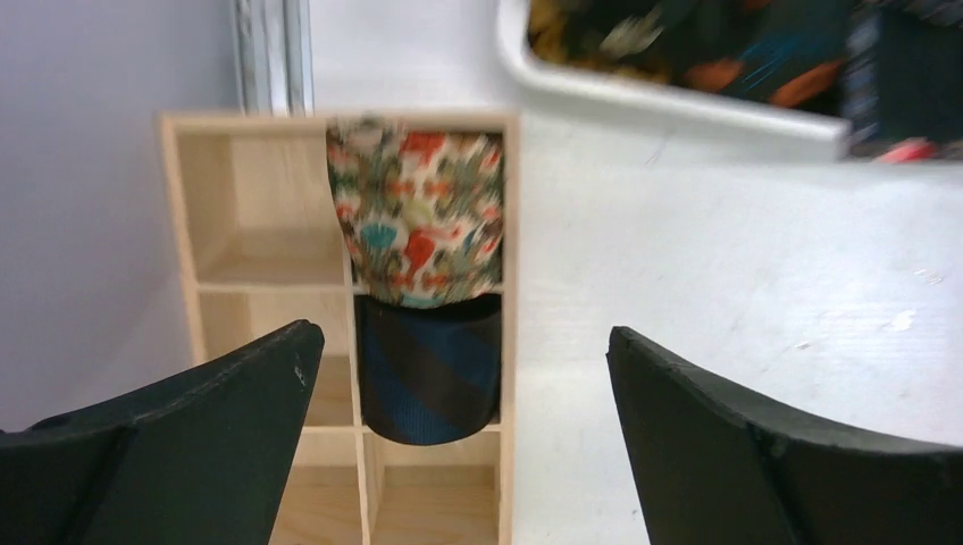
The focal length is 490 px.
Q: How far is the flower-patterned roll @ x=416, y=181 from where the fingertips are, in centimetres? Tell me briefly.
A: Around 7.0 centimetres to the flower-patterned roll @ x=416, y=181.
